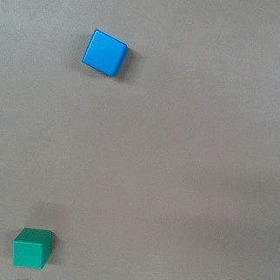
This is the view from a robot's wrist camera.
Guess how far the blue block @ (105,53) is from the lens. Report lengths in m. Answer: 0.473 m.
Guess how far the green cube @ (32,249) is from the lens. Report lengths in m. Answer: 0.555 m.
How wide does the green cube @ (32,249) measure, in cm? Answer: 6.4 cm.
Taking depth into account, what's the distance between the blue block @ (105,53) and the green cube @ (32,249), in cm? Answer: 33.4 cm.
